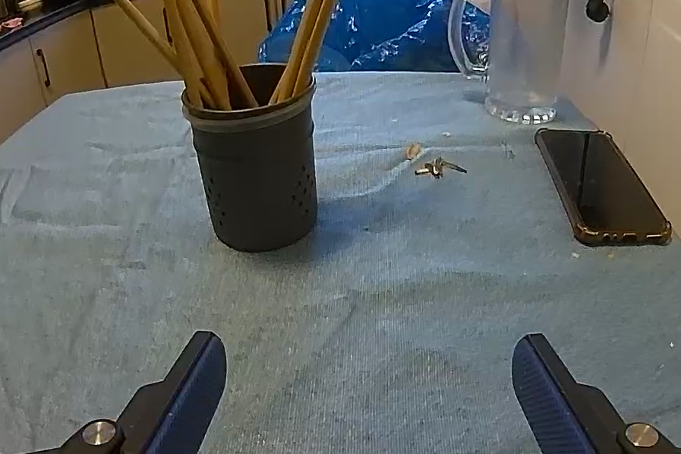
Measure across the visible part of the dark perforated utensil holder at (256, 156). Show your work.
Actual size ≈ 7.0 cm
Edges: (201, 174), (314, 165)
Size in pixels = √((314 - 201)² + (174 - 165)²) = 113 px
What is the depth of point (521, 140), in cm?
42.2
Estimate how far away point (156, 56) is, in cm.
149.3
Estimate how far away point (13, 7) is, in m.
1.300
